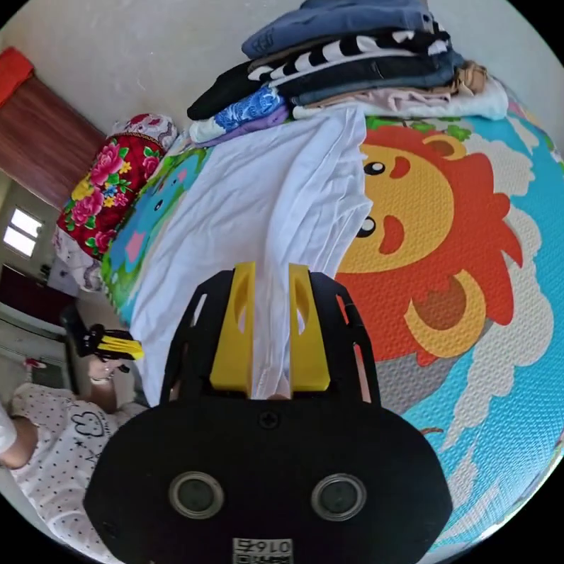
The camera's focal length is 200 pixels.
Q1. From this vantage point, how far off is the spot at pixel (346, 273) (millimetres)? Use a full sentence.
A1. The spot at pixel (346, 273) is at a depth of 255 millimetres.

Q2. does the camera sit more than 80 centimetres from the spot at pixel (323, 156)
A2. No

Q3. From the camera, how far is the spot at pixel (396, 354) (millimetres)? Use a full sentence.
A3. The spot at pixel (396, 354) has a depth from the camera of 194 millimetres.

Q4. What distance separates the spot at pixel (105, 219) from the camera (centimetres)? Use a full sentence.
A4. In camera coordinates, the spot at pixel (105, 219) has a depth of 91 centimetres.

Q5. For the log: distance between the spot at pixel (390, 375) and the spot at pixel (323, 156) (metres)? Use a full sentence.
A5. Taking depth into account, the spot at pixel (390, 375) and the spot at pixel (323, 156) are 0.37 metres apart.

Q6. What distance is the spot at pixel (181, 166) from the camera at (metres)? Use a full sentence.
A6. The range from the camera to the spot at pixel (181, 166) is 0.75 metres.

